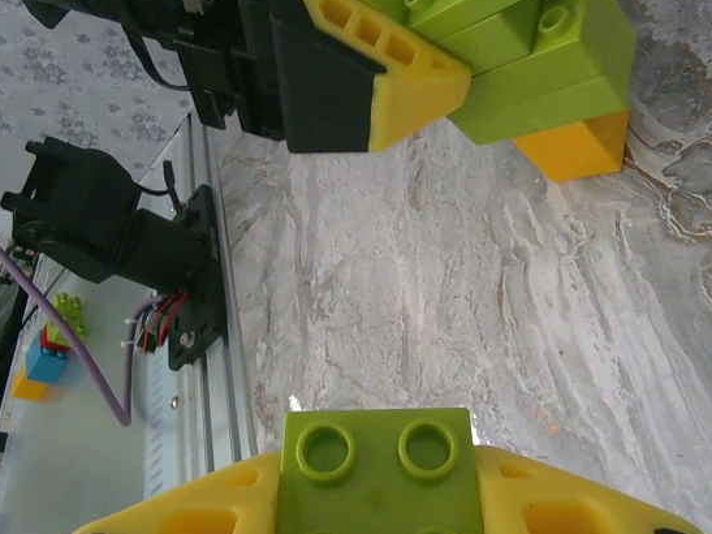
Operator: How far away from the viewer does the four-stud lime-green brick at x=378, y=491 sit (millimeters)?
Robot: ~75 millimeters
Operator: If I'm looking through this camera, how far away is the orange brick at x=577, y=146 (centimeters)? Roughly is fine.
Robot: ~20 centimeters
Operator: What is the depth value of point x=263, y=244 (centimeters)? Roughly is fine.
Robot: ~41 centimeters
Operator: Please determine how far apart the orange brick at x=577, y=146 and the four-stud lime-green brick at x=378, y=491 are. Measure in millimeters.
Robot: ~174 millimeters
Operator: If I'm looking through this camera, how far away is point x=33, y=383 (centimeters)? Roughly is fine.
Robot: ~66 centimeters
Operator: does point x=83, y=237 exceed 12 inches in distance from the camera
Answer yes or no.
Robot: yes
